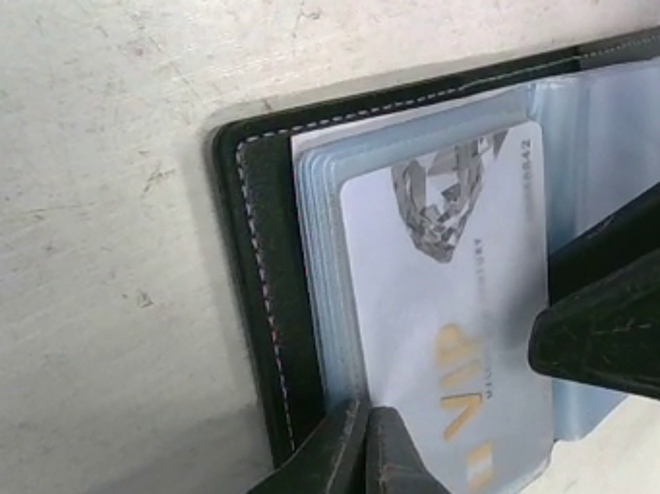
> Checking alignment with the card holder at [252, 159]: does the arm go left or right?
left
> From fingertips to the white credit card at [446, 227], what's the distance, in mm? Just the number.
41
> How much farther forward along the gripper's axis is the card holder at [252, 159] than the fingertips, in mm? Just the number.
23
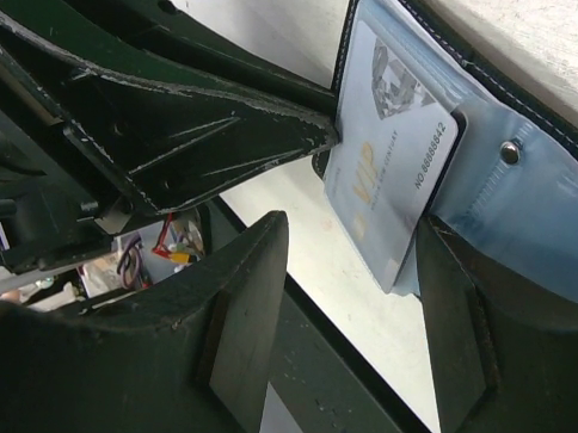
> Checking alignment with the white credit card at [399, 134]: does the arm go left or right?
right
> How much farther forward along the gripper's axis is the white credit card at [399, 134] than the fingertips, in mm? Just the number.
17
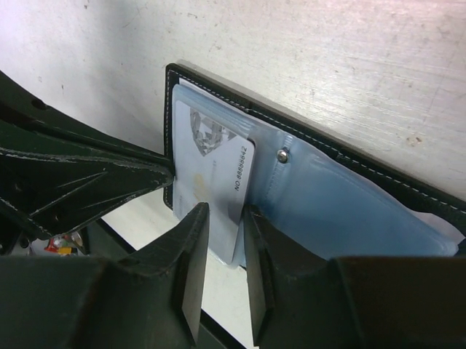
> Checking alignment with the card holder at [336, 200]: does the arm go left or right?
right
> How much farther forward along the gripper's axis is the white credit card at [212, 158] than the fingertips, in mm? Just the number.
17
